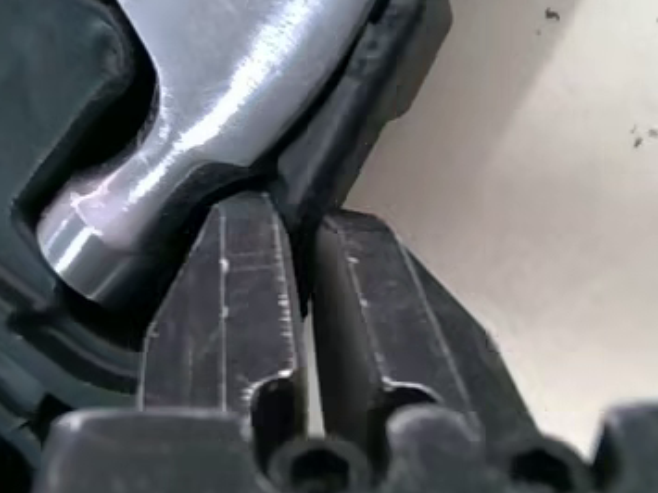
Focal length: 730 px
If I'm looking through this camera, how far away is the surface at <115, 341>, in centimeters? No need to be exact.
11 centimeters.
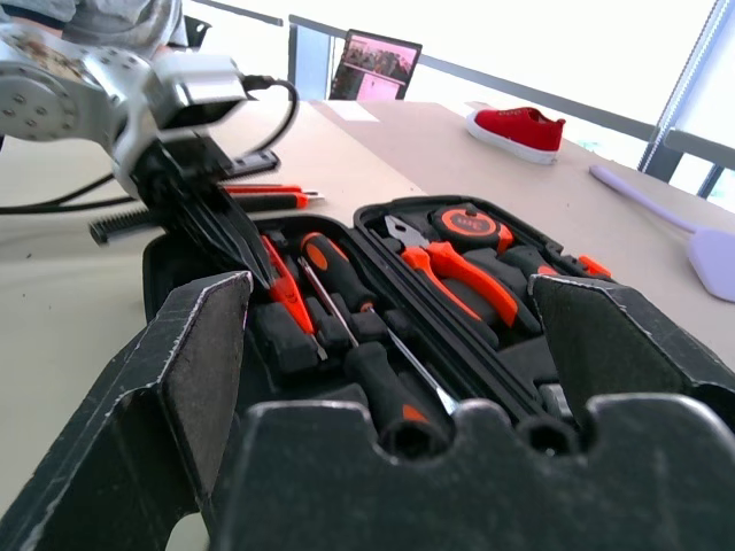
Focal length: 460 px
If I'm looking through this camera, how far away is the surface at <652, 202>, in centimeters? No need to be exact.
53 centimeters.
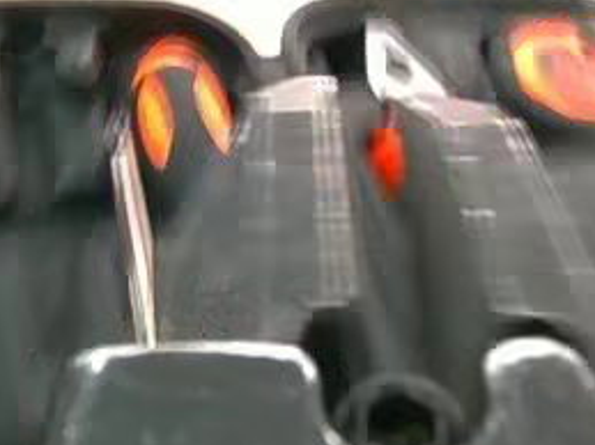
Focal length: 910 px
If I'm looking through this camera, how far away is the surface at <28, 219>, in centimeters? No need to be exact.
23 centimeters.
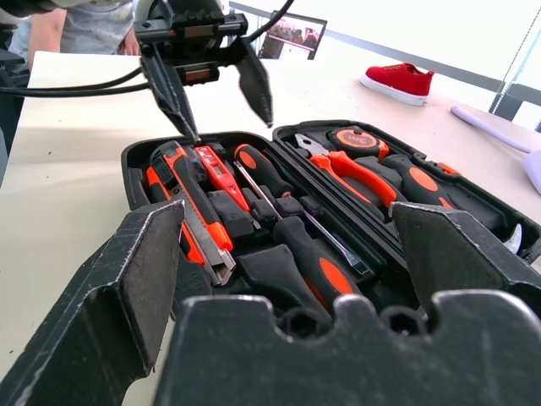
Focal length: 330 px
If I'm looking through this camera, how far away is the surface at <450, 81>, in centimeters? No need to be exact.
90 centimeters.
